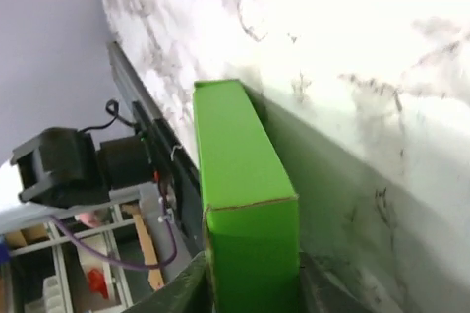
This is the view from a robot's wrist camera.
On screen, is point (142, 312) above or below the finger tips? below
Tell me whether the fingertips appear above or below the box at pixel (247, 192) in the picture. below
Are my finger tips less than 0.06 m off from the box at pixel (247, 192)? yep
